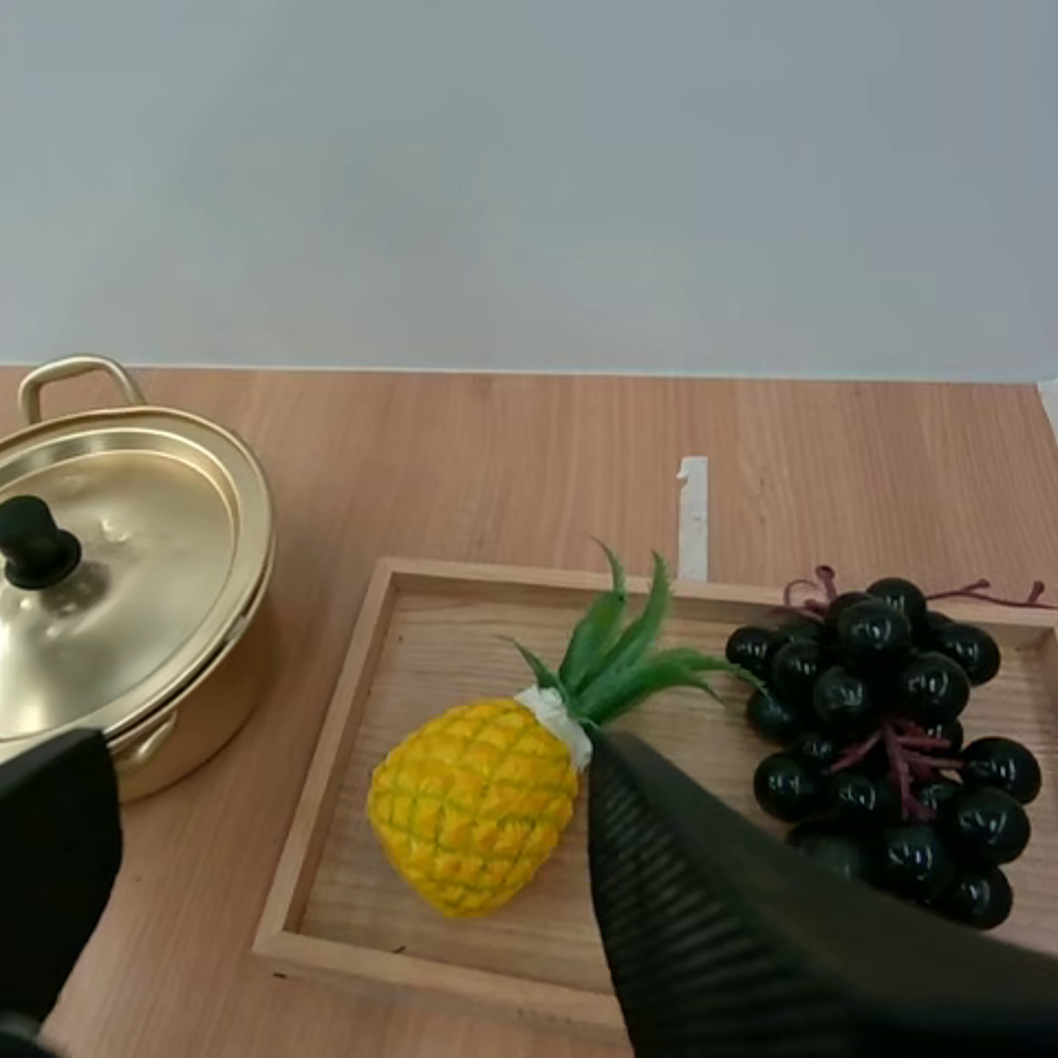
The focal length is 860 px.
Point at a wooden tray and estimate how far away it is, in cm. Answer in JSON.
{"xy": [430, 649], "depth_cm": 34.8}
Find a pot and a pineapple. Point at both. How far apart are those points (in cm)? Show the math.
Pot: at (73, 583), depth ≈ 30.7 cm
Pineapple: at (470, 805), depth ≈ 24.5 cm
Difference in the image plane ≈ 15.4 cm
Depth difference = 30.7 - 24.5 = 6.2 cm
Straight-line distance = sqrt(difference in the image plane^2 + depth difference^2) = sqrt(15.4^2 + 6.2^2) = 16.6 cm
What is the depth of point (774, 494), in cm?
38.5
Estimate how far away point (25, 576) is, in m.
0.306
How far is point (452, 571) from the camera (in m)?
0.353
